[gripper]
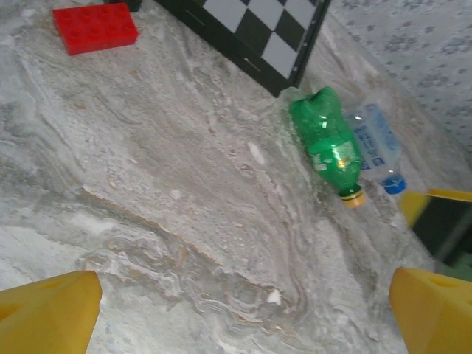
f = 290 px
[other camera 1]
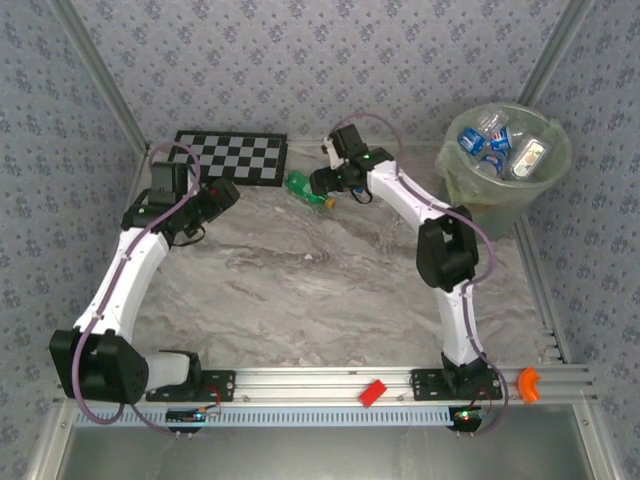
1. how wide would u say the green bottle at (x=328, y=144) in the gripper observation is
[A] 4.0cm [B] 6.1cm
B
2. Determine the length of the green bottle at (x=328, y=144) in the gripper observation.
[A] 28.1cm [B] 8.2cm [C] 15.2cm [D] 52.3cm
C
